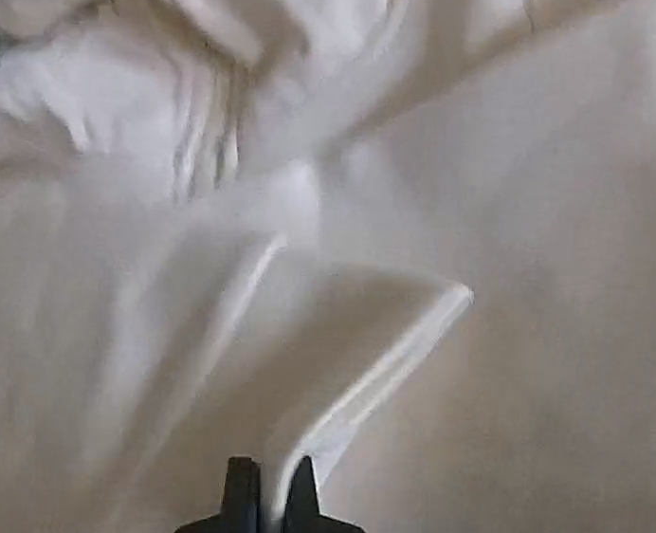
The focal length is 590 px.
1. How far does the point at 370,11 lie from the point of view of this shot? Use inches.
About 7.1 in from the camera.
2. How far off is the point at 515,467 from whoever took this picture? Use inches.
About 4.7 in from the camera.
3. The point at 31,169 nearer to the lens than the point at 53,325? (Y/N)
N
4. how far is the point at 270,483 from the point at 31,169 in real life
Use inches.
About 8.1 in apart.
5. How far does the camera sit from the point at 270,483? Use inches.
It's about 4.2 in away.
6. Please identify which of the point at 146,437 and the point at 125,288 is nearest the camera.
It looks like the point at 146,437 is nearer.
